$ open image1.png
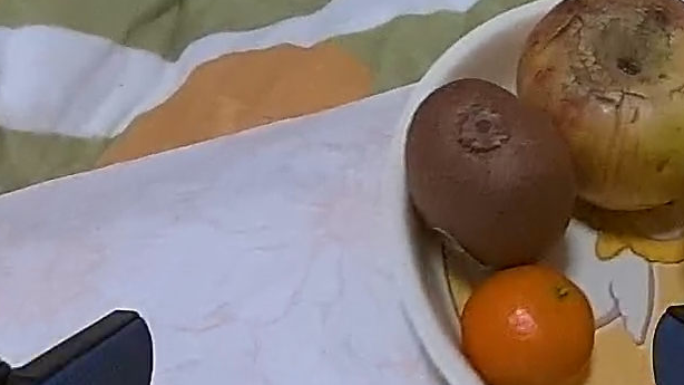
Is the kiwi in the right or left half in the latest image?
right

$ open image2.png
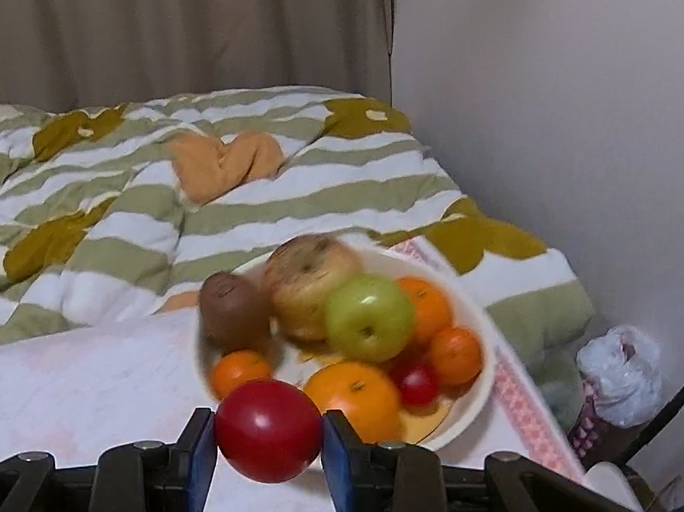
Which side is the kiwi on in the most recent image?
left

